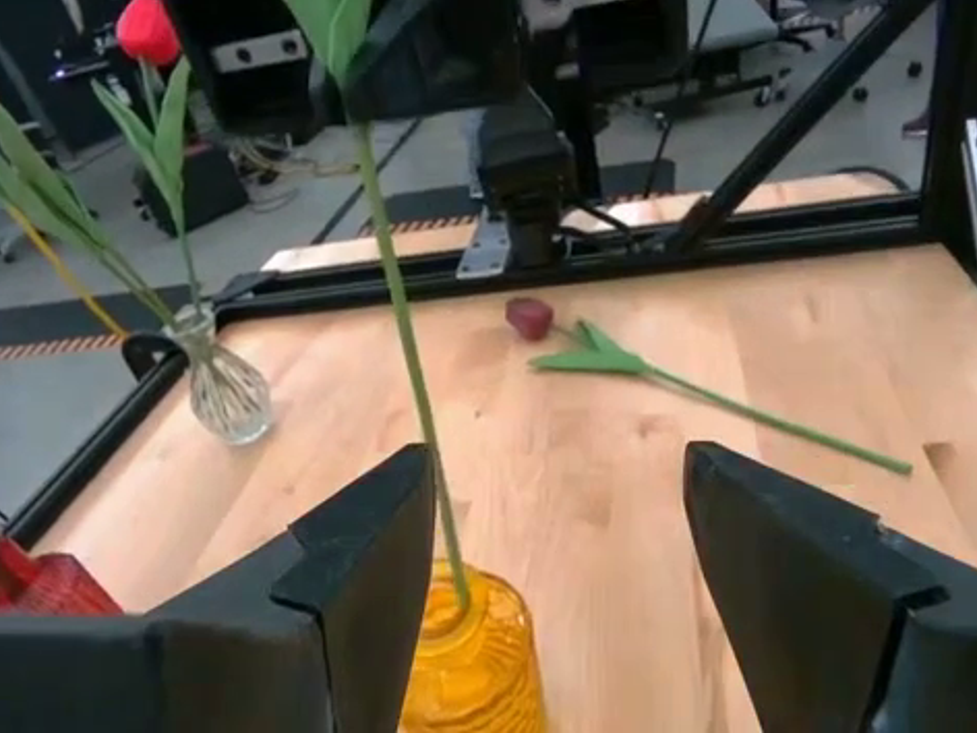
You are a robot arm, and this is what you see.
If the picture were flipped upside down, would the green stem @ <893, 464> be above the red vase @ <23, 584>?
No.
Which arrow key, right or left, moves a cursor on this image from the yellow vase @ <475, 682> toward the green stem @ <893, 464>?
Right.
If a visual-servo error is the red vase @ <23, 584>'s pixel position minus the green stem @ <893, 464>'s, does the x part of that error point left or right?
Left.
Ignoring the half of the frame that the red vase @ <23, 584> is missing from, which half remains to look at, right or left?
Left.
